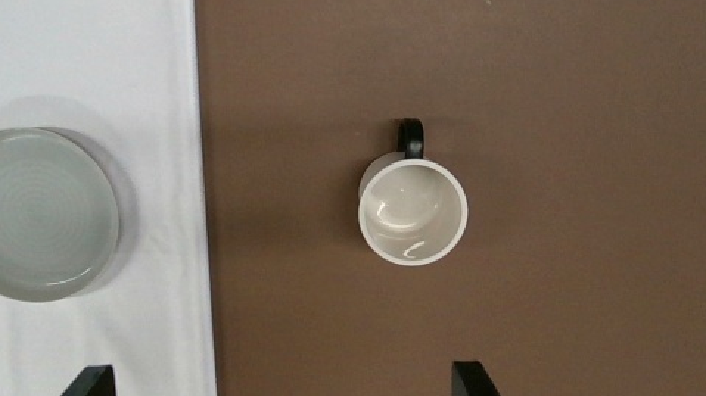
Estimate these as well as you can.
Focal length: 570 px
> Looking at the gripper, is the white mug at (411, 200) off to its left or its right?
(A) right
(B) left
(A)
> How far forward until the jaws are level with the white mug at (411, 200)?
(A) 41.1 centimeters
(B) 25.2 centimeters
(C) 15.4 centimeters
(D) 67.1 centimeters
(A)
